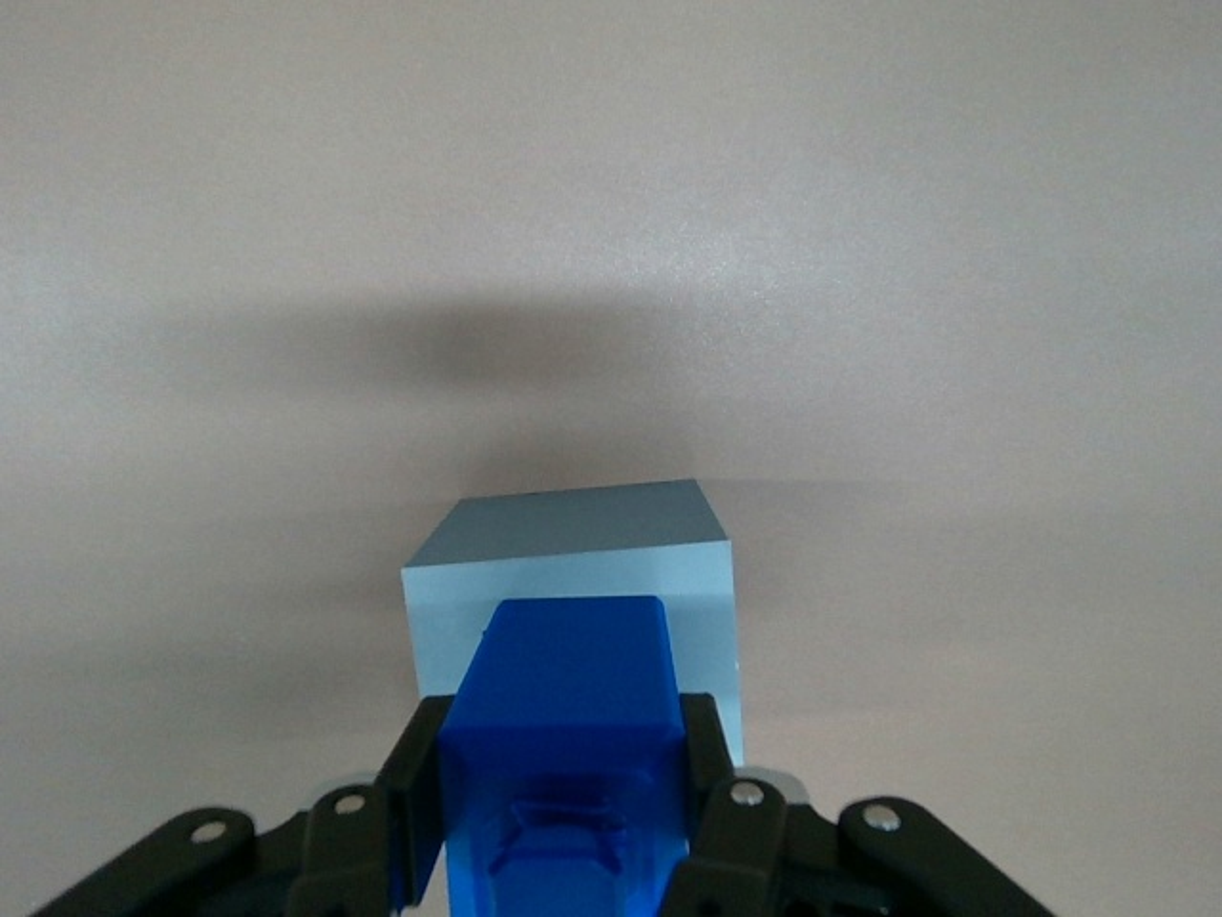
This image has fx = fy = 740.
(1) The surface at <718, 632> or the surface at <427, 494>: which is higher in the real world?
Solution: the surface at <718, 632>
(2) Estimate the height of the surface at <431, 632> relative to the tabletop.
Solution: about 77 millimetres
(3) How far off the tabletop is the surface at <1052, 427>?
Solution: about 0 millimetres
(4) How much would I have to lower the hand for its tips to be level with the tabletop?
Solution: about 127 millimetres
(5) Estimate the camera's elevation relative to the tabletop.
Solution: about 270 millimetres
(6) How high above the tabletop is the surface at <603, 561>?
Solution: about 78 millimetres
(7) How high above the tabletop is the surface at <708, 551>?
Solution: about 78 millimetres
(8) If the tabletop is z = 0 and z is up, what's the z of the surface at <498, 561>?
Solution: about 78 millimetres
